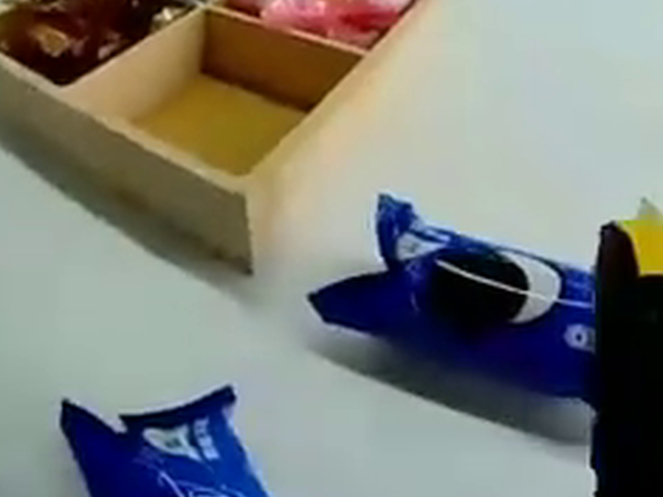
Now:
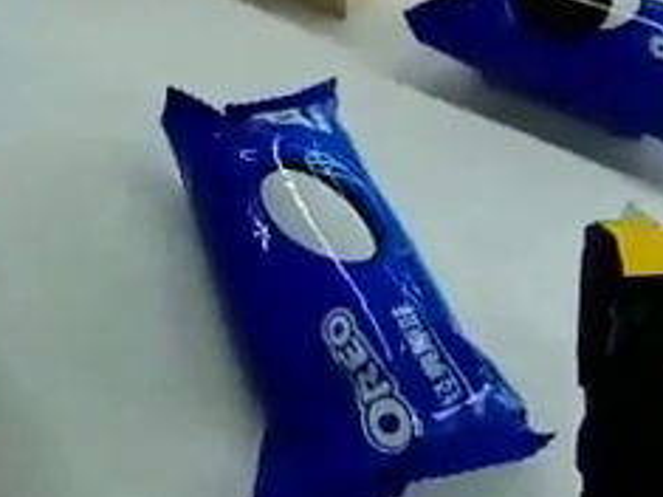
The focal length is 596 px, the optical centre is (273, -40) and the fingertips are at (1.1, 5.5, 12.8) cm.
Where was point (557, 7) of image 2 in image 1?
[469, 291]
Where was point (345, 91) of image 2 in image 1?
[243, 387]
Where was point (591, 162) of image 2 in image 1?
[506, 430]
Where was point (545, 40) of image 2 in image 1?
[456, 332]
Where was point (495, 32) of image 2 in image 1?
[405, 316]
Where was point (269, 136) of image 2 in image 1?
[155, 469]
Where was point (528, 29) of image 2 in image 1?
[438, 321]
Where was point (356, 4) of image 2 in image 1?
[264, 265]
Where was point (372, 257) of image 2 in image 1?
out of view
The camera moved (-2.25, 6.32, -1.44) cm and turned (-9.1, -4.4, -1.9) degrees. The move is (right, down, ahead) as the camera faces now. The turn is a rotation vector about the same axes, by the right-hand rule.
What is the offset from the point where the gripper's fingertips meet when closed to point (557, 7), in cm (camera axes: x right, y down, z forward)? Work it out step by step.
Match in image 1: (469, 291)
Lens distortion: too large to triangulate
Estimated depth ~ 17.0 cm
Right of the camera ~ 8.8 cm
Down from the camera ~ 1.5 cm
From the fingertips = (right, down, depth) - fingertips = (8.8, 1.5, 17.0) - (1.1, 5.5, 12.8) = (7.7, -4.0, 4.2) cm
Between the fingers? no
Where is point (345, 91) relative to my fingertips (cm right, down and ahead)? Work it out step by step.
Match in image 1: (243, 387)
Lens distortion: too large to triangulate
Estimated depth ~ 20.1 cm
Right of the camera = (x - centre x) * depth / focal length = (345 - 273) * 20.1 / 596 = 2.4 cm
Down from the camera = (y - centre y) * depth / focal length = (91 - (-40)) * 20.1 / 596 = 4.4 cm
From the fingertips = (right, down, depth) - fingertips = (2.4, 4.4, 20.1) - (1.1, 5.5, 12.8) = (1.3, -1.1, 7.3) cm
Between the fingers? no
